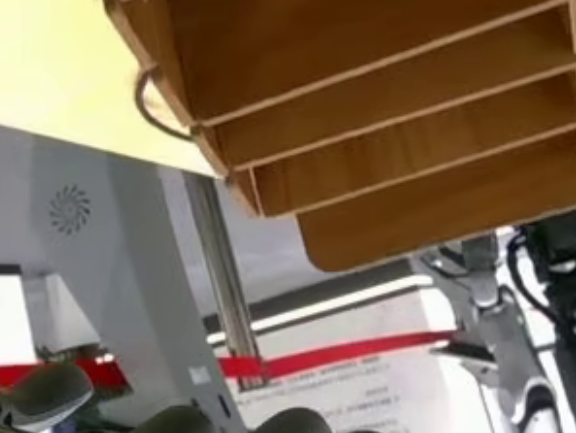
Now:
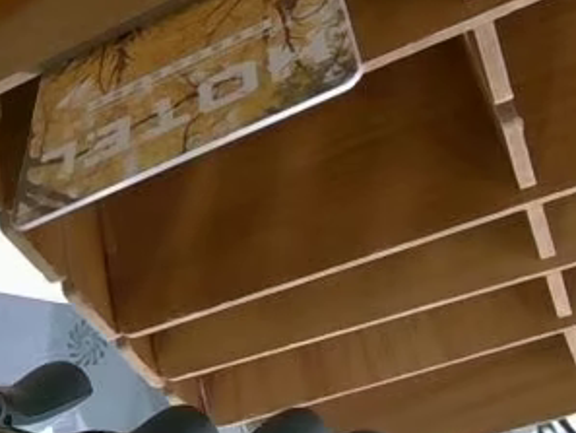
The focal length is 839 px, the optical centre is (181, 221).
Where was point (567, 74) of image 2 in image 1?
out of view
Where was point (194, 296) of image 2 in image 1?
[267, 84]
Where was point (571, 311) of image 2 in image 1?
out of view
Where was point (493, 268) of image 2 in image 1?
[529, 61]
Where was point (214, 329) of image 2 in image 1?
[276, 121]
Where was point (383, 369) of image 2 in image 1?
[420, 161]
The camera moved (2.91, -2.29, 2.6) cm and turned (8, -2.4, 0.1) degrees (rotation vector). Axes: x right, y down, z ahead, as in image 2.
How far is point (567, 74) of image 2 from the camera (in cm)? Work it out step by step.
Match in image 1: out of view, so can't triangulate
Estimated depth ≈ 17.8 cm
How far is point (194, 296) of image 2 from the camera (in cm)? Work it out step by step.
Match in image 1: (267, 84)
Lens distortion: small
Without the rotation = (267, 84) rotated by (-8, 2.4, -0.1) degrees = (301, 202)
Parallax in x = 301 − 194 = 107 px
Pixels from centre = 301 − 181 = 120 px
Depth = (focal length × move right − pixels from centre × move ahead) / parallax = (839 × 2.91 − 120 × 2.6) / 107 = (2441.49 − 312) / 107 = 2129.49 / 107 = 19.9 cm
